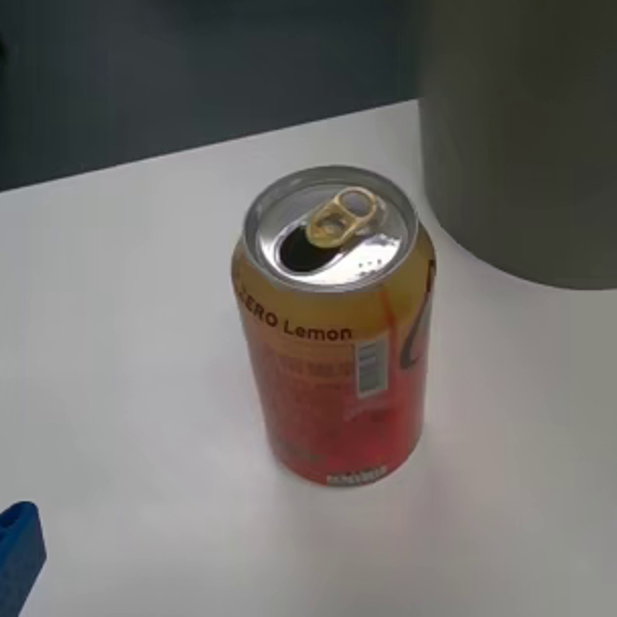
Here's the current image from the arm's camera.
* **object width the can:** 2 inches
